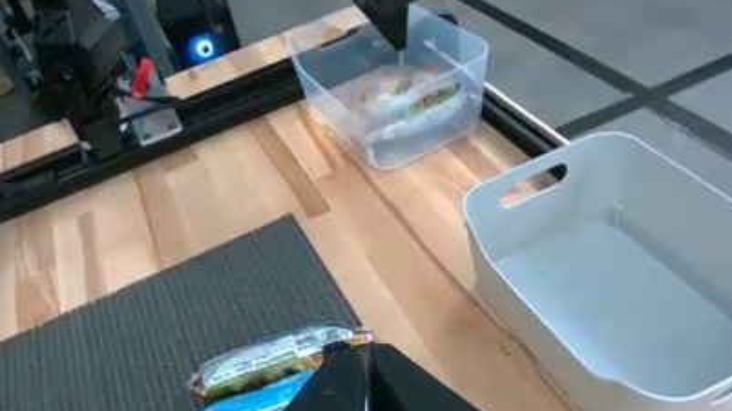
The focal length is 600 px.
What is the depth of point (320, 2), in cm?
297.5
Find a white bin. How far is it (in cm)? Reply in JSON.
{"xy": [672, 305], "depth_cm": 40.8}
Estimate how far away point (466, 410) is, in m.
0.078
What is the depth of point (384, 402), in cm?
8.8
